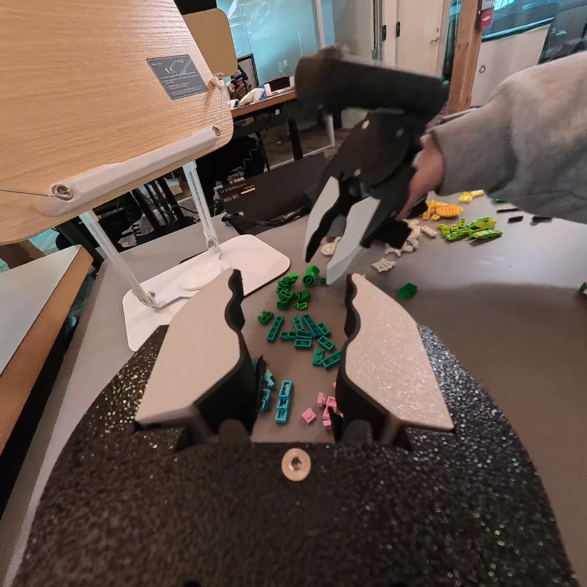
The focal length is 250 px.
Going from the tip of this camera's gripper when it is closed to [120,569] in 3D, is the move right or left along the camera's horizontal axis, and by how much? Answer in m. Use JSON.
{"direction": "left", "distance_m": 0.027}

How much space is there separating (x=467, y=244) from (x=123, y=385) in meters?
0.35

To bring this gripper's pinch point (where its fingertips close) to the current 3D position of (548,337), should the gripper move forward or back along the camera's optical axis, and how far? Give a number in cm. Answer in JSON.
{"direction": "forward", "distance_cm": 4.7}

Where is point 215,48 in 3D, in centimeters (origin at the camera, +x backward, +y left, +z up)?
(-120.6, 38.2, 119.8)

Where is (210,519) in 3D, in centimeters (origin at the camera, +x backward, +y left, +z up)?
(-4.2, 1.4, -3.9)

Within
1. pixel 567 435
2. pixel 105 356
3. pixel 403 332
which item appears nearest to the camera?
pixel 403 332

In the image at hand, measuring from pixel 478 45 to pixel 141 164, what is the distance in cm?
416.3

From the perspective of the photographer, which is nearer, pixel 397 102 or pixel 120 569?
pixel 120 569

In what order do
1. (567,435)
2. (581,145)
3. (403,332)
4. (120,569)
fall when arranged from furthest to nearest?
1. (581,145)
2. (567,435)
3. (403,332)
4. (120,569)

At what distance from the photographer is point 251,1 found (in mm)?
2805

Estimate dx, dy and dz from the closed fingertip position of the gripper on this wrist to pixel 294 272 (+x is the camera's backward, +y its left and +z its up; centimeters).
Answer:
(-17.9, -0.1, 1.7)

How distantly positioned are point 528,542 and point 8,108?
333 mm

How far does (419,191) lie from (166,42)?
0.33 meters

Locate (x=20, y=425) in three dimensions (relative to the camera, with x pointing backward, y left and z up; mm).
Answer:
(-246, 273, -132)

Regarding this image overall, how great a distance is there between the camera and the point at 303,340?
23.4 cm

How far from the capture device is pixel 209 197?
2054 mm

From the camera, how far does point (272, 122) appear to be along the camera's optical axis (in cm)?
148.8

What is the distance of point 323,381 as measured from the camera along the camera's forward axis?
0.670 feet

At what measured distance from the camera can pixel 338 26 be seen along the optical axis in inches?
153.28

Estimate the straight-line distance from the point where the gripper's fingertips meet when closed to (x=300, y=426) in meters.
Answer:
0.12

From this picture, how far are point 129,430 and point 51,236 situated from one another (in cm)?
314.2

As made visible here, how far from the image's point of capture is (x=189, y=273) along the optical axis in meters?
0.37

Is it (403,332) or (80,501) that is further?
(403,332)

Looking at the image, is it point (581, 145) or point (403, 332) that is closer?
point (403, 332)

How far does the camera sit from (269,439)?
0.18m

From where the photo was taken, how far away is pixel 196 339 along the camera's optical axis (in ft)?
0.27

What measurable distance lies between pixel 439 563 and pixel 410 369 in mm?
43
